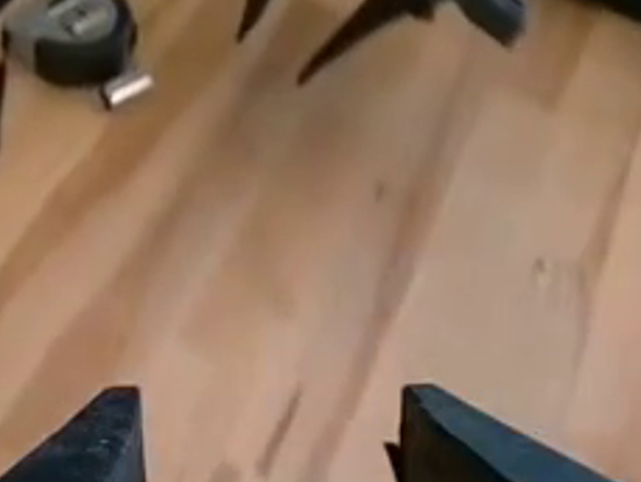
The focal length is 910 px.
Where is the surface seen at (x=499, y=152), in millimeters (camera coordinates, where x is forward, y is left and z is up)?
(520, -96, 48)

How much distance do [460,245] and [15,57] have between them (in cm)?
26.0

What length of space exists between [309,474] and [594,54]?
1.122 feet

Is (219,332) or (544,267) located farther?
(544,267)

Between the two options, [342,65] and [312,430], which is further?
[342,65]

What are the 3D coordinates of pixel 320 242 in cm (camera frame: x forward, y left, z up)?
(45.8, 0.2, -0.1)

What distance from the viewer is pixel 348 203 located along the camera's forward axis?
47.6 centimetres

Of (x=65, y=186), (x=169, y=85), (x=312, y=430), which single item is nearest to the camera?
(x=312, y=430)

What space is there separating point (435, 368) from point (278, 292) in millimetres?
80

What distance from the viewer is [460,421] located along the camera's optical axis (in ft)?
0.311

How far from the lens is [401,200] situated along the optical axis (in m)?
0.485

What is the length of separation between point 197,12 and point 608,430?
0.322 m

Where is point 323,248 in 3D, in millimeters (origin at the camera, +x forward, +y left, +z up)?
(455, 0, -4)

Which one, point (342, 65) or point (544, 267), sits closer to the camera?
point (544, 267)

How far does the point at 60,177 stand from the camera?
448 mm

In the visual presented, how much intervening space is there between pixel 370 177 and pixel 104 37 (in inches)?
6.25

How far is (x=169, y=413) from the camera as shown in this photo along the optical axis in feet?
1.260

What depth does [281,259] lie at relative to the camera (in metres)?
0.445

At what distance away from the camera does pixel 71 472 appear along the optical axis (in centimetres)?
7.8

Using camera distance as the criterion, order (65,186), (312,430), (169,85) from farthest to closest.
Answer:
1. (169,85)
2. (65,186)
3. (312,430)

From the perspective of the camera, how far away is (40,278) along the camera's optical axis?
0.409 meters

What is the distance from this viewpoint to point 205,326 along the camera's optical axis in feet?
1.358

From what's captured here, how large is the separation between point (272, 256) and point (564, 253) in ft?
0.498
